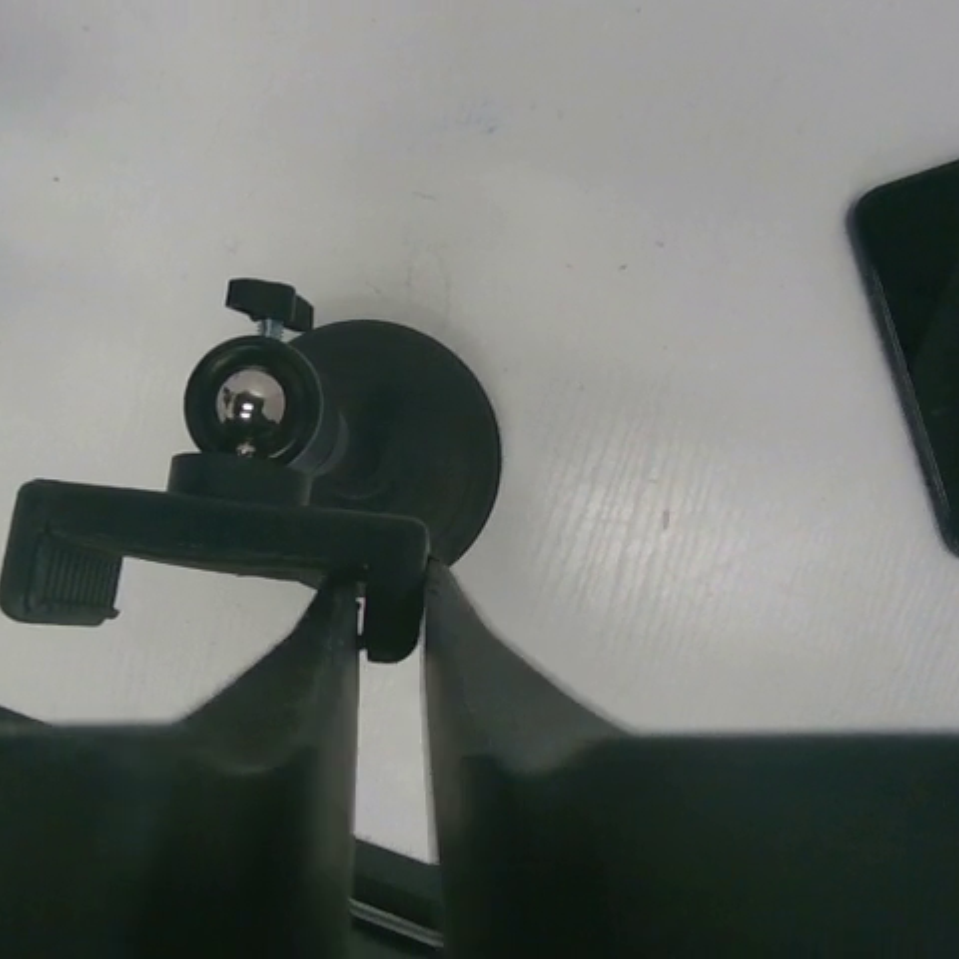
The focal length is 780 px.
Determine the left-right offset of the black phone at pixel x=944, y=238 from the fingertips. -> 20.4 centimetres to the right, approximately.
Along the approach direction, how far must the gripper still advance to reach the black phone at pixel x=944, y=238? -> That'd be 17.4 centimetres.
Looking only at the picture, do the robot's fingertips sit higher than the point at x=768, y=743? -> Yes.
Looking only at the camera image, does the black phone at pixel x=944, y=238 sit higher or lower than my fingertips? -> In the camera image, the black phone at pixel x=944, y=238 appears higher than the fingertips.
